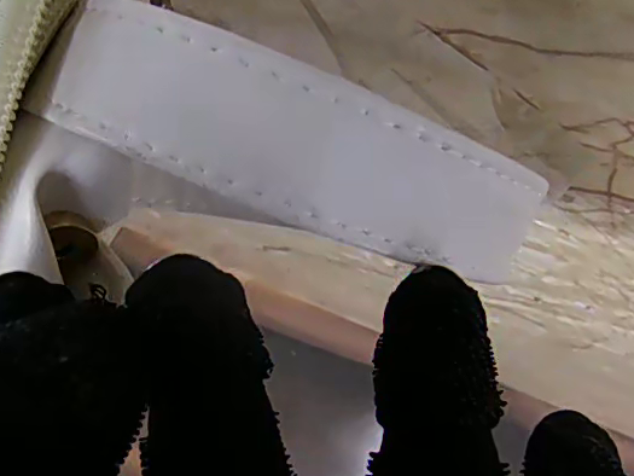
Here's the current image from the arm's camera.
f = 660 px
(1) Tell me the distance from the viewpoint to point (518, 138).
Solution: 170 mm
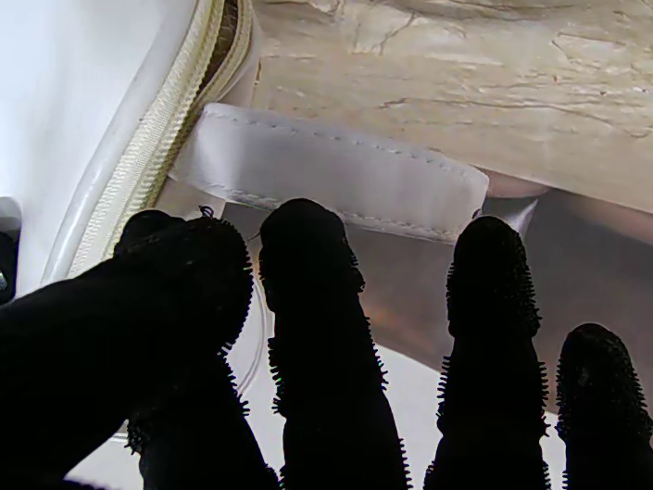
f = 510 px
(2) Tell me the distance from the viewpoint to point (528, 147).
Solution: 399 mm
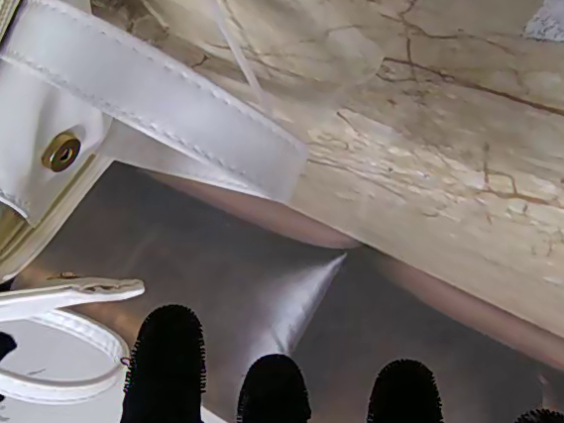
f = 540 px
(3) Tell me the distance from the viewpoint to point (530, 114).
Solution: 172 mm
